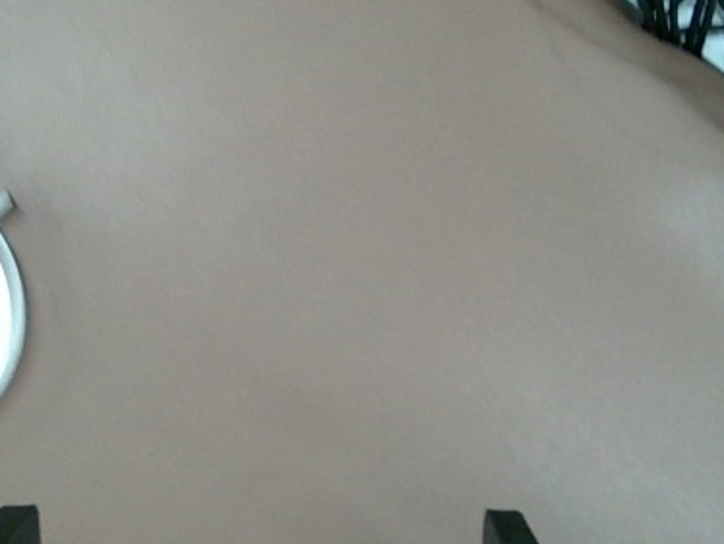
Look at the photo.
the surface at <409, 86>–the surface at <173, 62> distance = 145 mm
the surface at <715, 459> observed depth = 482 mm
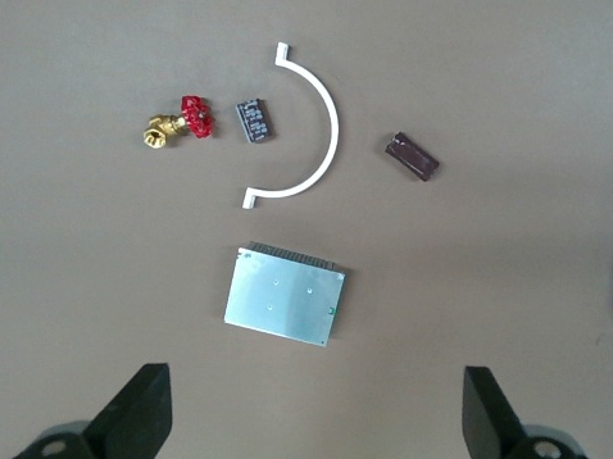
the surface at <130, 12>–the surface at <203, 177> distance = 211 mm
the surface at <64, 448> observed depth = 111 mm
